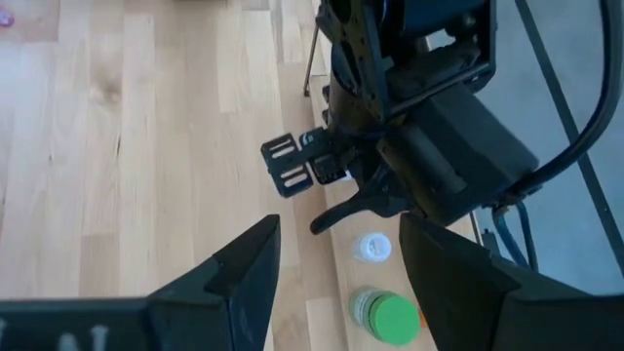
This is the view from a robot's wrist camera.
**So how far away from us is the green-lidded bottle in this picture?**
The depth is 11.8 inches.

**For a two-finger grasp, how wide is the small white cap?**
Best guess: 1.6 inches.

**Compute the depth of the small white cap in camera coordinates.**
Around 14.0 inches.

